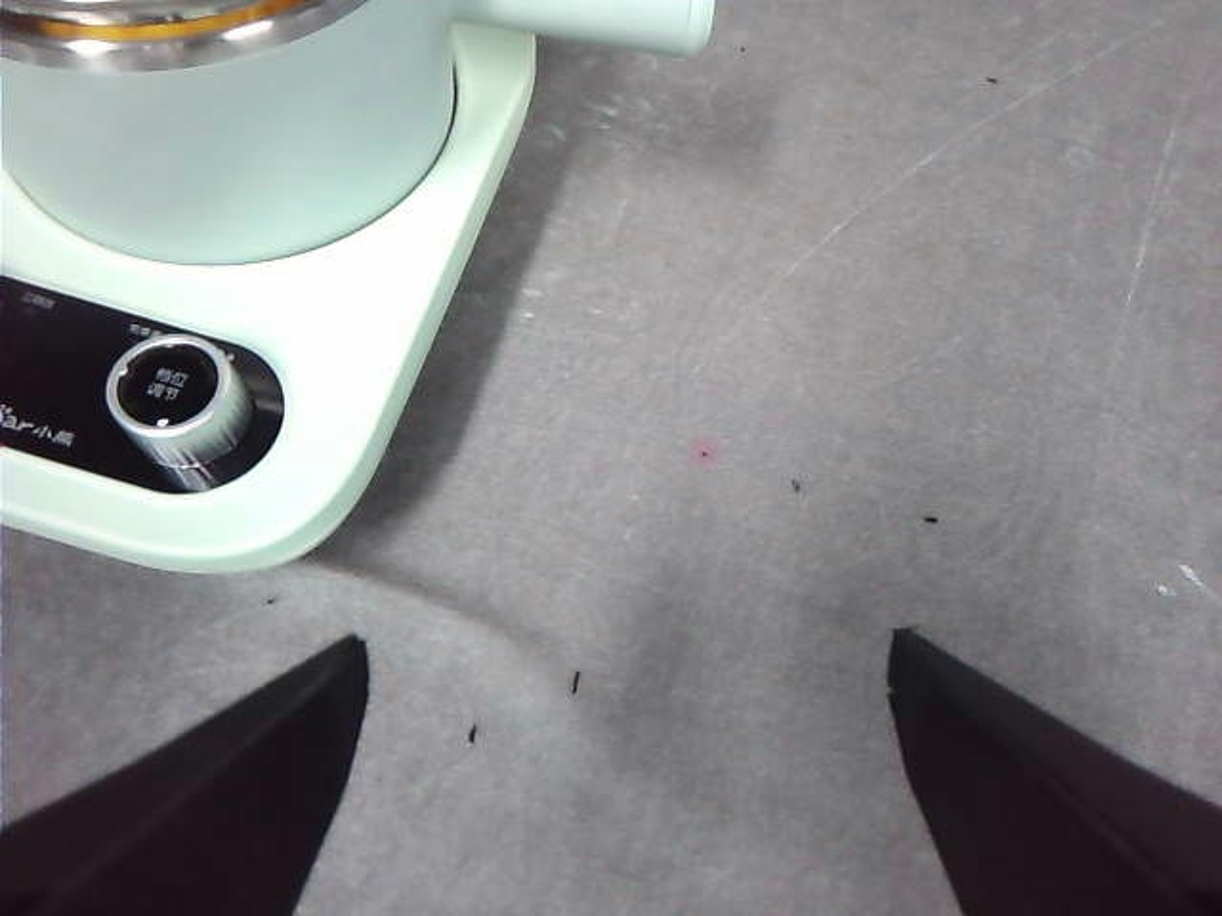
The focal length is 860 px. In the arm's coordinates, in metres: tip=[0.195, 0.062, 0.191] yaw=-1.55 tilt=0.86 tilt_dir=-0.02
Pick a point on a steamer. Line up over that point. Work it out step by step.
Steamer: at (231, 155)
Spot straight below the gripper: (599, 801)
Gap right in the picture ~ -0.107 m
Gap up in the picture ~ 0.151 m
Picture right, in the arm's axes = (cos(yaw), sin(yaw)) = (cos(-1.55), sin(-1.55)) = (0.021, -1.000)
Picture up, in the arm's axes = (-sin(yaw), cos(yaw)) = (1.000, 0.021)
Move = gap right * picture right + gap up * picture up = -0.107 * (0.021, -1.000) + 0.151 * (1.000, 0.021) = (0.149, 0.110) m
Goal = tip + move = (0.195, 0.062) + (0.149, 0.110) = (0.344, 0.172) m
Distance to move = sqrt(0.149**2 + 0.110**2) = 0.185 m
Lined up before moving (within 0.02 m)? 0.185 >= 0.02, so no
